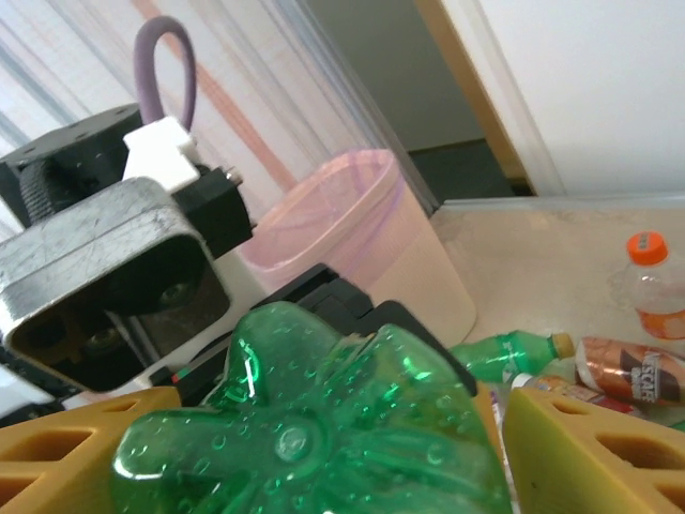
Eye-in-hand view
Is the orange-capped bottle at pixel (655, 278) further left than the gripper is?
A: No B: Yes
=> A
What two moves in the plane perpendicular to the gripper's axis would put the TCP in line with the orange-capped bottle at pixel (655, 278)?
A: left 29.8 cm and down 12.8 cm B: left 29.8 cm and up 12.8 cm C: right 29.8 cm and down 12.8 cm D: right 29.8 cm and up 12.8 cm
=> C
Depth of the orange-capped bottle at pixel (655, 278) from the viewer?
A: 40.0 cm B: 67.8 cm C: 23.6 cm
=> A
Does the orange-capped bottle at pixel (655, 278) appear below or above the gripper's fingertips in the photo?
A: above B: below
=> A
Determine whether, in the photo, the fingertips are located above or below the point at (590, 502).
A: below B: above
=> B
